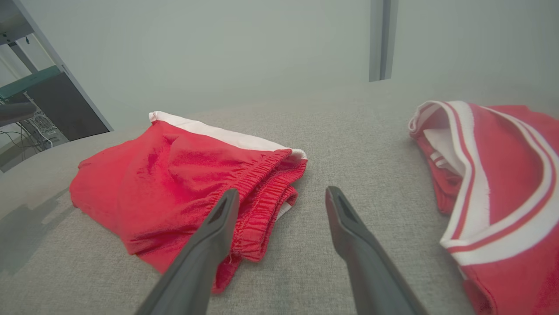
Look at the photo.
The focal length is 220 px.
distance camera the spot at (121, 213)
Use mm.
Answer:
162mm.
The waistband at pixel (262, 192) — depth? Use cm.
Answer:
16.0cm.
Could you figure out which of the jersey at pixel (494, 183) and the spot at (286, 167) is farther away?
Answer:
The spot at (286, 167).
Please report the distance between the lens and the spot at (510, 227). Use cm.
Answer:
10.8cm.
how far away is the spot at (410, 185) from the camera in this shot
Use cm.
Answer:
16.8cm.
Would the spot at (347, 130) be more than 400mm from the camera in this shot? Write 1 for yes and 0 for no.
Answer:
0
